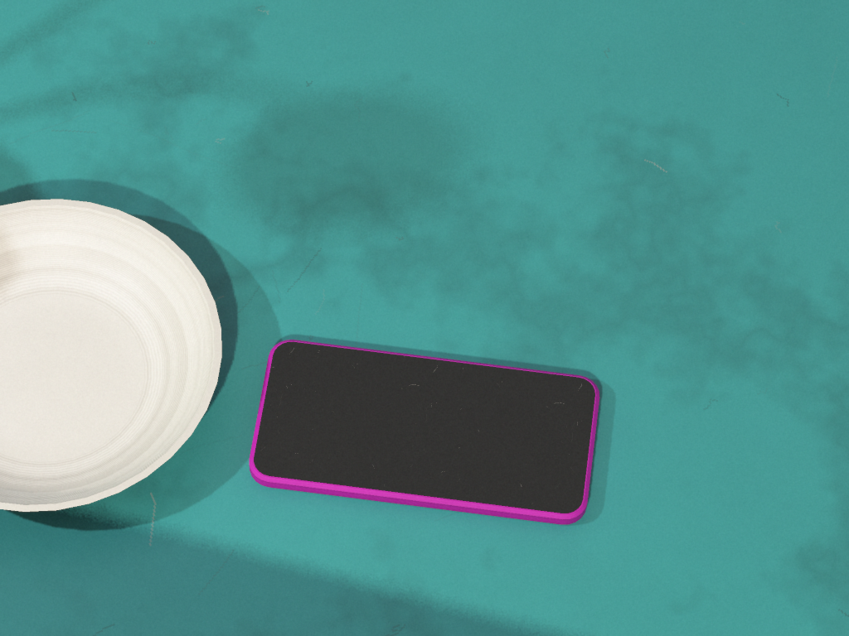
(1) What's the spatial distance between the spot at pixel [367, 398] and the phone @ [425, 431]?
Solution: 29 millimeters
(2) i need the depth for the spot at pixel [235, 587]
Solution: 1109 millimeters
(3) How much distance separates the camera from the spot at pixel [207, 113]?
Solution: 1225 millimeters
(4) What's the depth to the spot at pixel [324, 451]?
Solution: 1131 millimeters
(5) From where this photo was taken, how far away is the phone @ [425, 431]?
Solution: 1137 millimeters
